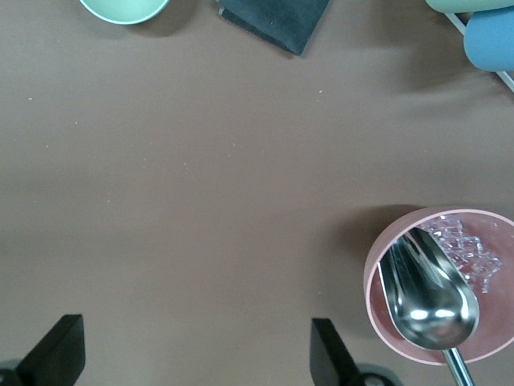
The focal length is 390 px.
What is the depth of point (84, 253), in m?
0.548
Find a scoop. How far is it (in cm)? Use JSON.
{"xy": [427, 300], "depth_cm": 45.2}
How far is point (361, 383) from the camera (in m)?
0.105
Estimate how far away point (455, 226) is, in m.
0.482
